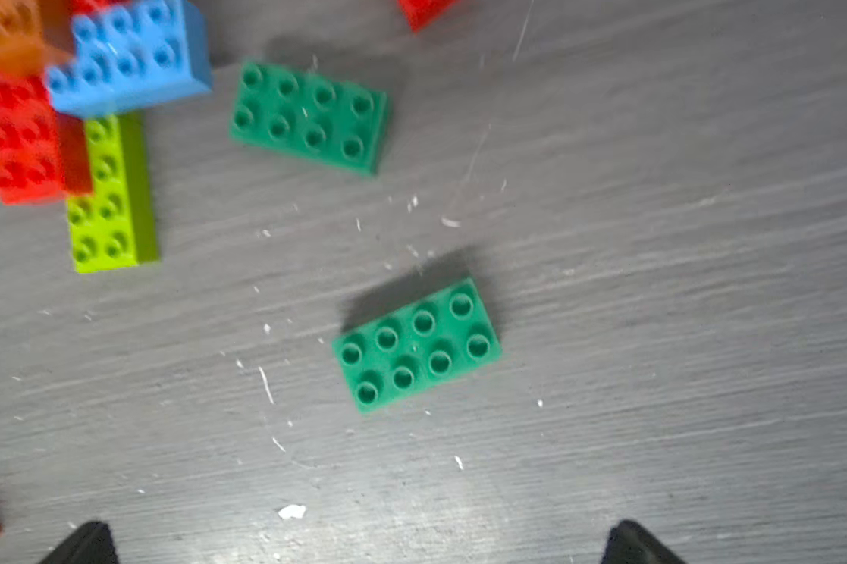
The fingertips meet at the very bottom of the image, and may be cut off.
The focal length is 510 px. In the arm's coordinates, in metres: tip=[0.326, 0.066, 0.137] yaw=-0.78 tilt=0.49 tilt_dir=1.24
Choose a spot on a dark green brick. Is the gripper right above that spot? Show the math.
Dark green brick: pixel (417, 345)
Going straight down, the gripper lands at: (435, 383)
Gap right in the image ≈ -0.007 m
Gap up in the image ≈ 0.014 m
Image right, in the arm's axes = (cos(yaw), sin(yaw)) = (cos(-0.78), sin(-0.78)) = (0.711, -0.703)
Image up, in the arm's axes = (-sin(yaw), cos(yaw)) = (0.703, 0.711)
Move = gap right × image right + gap up × image up = -0.007 × (0.711, -0.703) + 0.014 × (0.703, 0.711) = (0.005, 0.015) m
Target = tip + move = (0.326, 0.066) + (0.005, 0.015) = (0.331, 0.081) m
Length of the move = √(0.005² + 0.015²) = 0.016 m
Lined up (within 0.02 m)? 0.016 < 0.02, so yes
